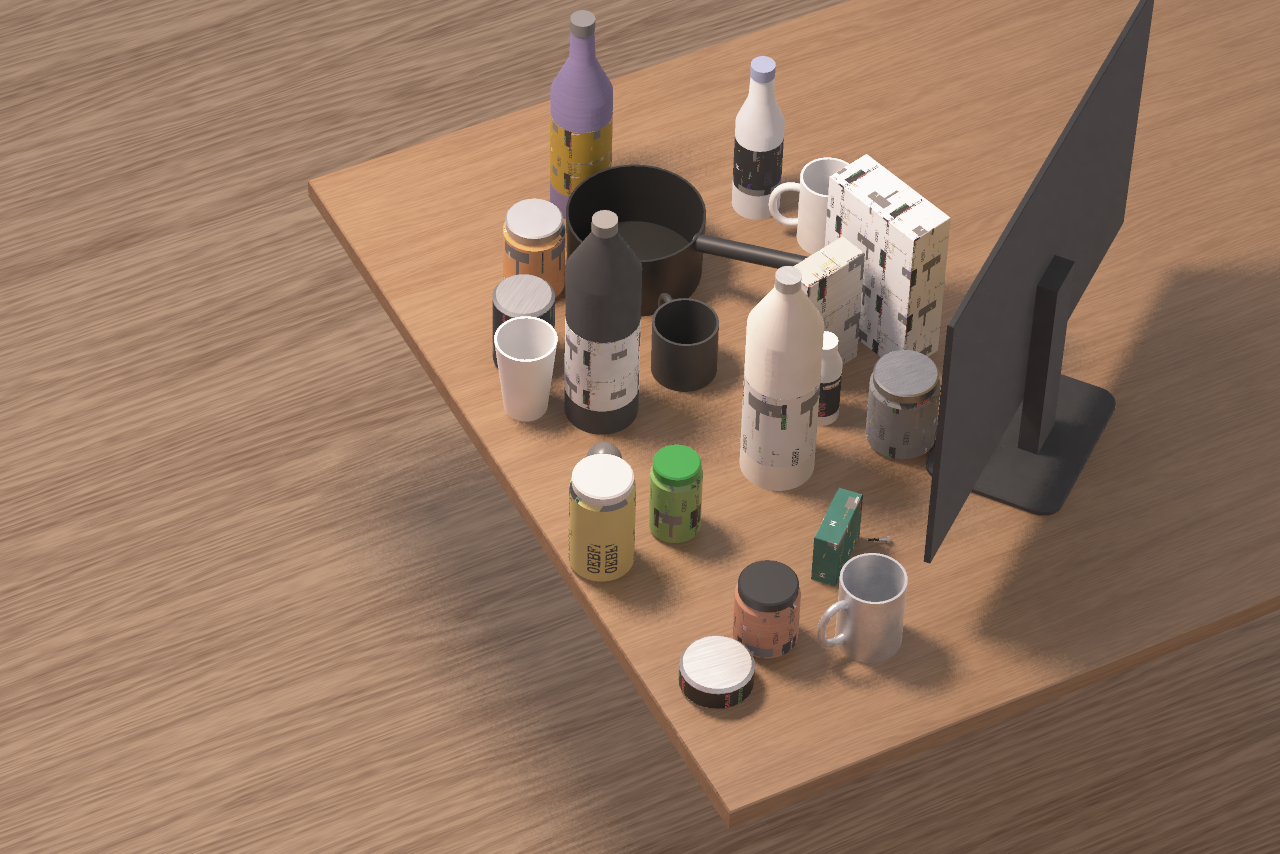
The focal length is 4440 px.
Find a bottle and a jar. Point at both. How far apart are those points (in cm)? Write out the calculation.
Bottle: pixel (758, 144), depth ≈ 540.6 cm
Jar: pixel (535, 242), depth ≈ 531.1 cm
Offset in the image plane ≈ 29.6 cm
Depth offset = 540.6 - 531.1 = 9.5 cm
Straight-line distance = sqrt(offset in the image plane^2 + depth offset^2) = sqrt(29.6^2 + 9.5^2) = 31.1 cm
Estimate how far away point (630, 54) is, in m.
6.777
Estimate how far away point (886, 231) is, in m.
5.193
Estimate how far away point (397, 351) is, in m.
6.335
